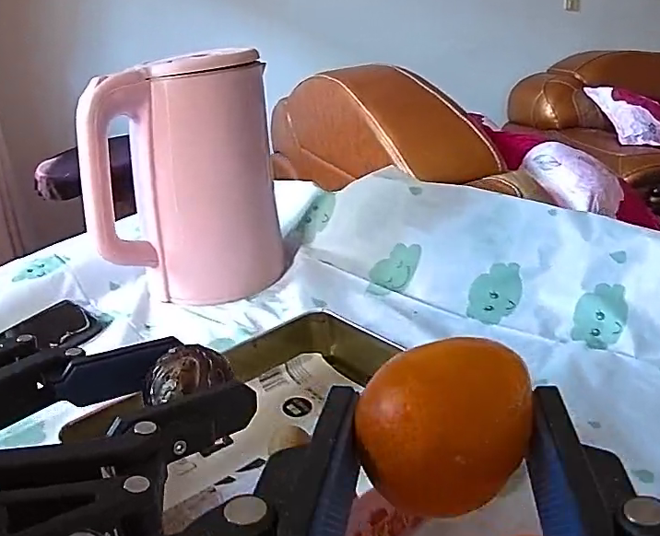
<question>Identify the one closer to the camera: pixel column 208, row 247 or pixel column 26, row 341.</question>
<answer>pixel column 26, row 341</answer>
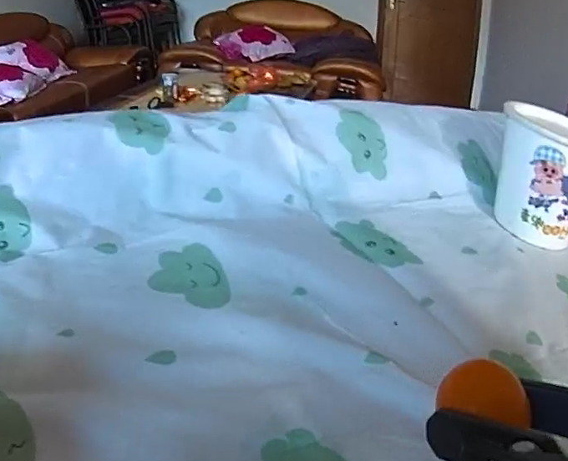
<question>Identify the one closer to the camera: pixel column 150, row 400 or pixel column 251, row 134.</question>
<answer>pixel column 150, row 400</answer>
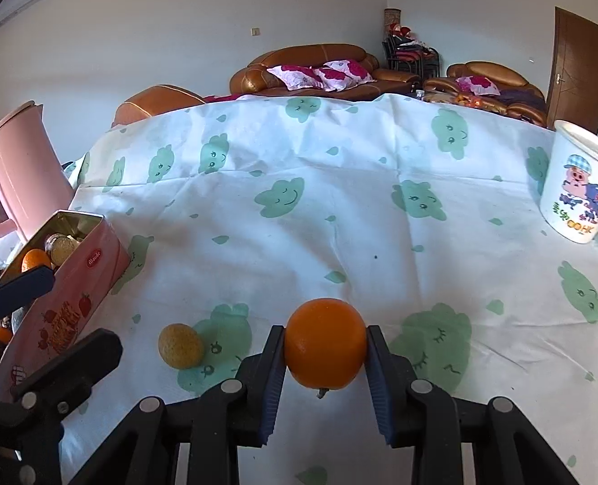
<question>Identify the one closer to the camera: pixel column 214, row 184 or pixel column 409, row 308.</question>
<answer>pixel column 409, row 308</answer>
